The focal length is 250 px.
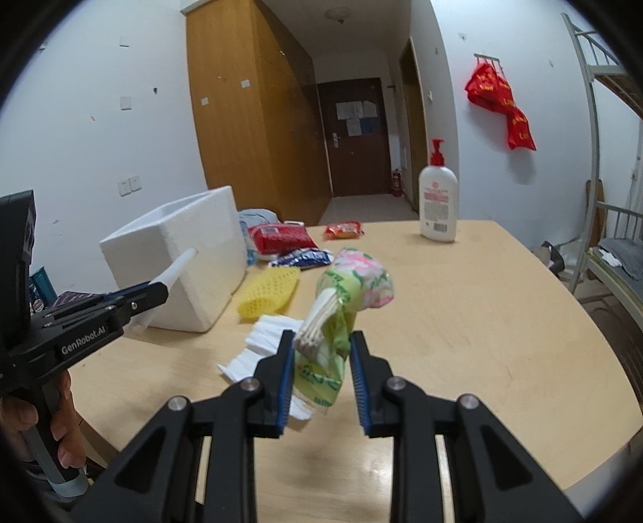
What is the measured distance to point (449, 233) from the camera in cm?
42.7

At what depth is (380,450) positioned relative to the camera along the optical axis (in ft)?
0.497

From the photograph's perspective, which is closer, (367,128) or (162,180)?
(162,180)

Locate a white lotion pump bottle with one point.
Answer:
[438, 197]

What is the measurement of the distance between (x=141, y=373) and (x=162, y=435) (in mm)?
287

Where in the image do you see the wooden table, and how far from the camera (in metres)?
(482, 322), 0.249 metres

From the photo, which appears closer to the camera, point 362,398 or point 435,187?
point 362,398

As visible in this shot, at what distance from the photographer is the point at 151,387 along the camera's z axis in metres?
0.223

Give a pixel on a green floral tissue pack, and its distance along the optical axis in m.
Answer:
(341,305), 0.102 m

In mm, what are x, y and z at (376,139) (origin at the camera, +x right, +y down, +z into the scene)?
(893, -2203, 3545)

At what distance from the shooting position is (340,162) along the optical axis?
3841mm

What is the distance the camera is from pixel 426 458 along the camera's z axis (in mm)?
43

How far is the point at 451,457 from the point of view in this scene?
0.053 metres

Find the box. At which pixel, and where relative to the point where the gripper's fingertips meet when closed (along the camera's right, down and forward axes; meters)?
[209,268], offset (-0.158, -0.044, 0.188)

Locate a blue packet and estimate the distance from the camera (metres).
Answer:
[301, 257], 0.423 metres

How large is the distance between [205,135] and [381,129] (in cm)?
295.7

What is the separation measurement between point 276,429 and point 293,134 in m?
2.460

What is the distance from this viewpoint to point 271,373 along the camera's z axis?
8.3 centimetres

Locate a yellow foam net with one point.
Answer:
(269, 295)

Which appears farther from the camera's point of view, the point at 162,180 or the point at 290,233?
the point at 162,180

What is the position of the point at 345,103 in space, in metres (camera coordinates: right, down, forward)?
(0.377, -2.778, 3.307)

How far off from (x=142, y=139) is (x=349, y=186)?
345.5cm

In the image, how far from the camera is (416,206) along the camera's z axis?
2944 mm
